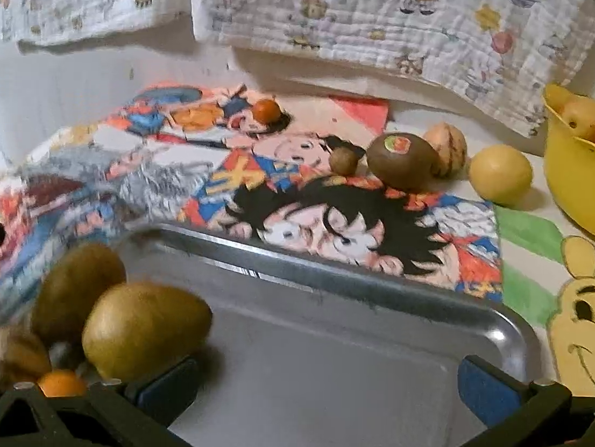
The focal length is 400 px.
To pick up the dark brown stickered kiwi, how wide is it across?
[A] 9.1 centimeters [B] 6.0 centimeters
[B] 6.0 centimeters
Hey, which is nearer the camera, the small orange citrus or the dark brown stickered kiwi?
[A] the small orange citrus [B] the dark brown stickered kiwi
[A] the small orange citrus
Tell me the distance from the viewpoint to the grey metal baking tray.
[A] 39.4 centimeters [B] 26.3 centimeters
[B] 26.3 centimeters
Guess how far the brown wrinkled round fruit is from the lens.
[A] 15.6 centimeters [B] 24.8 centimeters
[A] 15.6 centimeters
